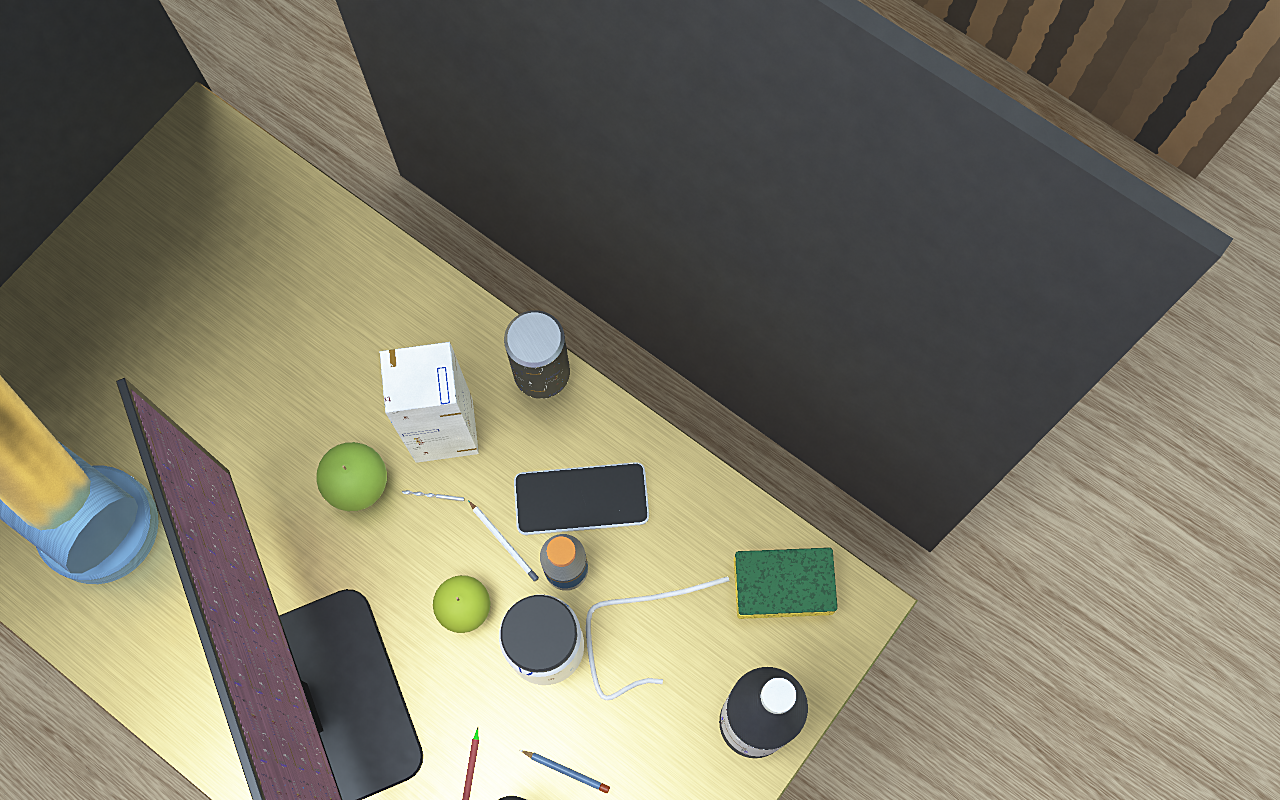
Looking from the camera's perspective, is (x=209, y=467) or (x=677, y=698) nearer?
(x=209, y=467)

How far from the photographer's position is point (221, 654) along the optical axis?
1170 millimetres

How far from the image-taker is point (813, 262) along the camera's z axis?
164.5cm

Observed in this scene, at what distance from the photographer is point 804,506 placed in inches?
90.73

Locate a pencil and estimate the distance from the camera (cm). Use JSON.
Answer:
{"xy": [504, 542], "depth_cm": 158.9}

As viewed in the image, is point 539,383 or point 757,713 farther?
point 539,383

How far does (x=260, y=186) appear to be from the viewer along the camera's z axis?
1.728m

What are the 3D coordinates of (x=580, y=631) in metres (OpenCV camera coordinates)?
(-0.062, 0.241, 1.476)

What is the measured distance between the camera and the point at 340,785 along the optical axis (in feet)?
4.949

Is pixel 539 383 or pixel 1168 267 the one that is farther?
pixel 539 383

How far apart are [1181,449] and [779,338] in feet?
2.712

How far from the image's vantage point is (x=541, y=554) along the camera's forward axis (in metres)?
1.514

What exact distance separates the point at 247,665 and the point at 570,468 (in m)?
0.479

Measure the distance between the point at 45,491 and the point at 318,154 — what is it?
1240mm

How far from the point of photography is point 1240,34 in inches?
83.53

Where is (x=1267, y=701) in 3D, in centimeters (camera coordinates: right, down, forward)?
(97.8, 47.0, 220.9)

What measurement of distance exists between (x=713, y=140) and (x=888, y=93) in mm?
336

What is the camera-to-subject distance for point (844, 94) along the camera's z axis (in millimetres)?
1295
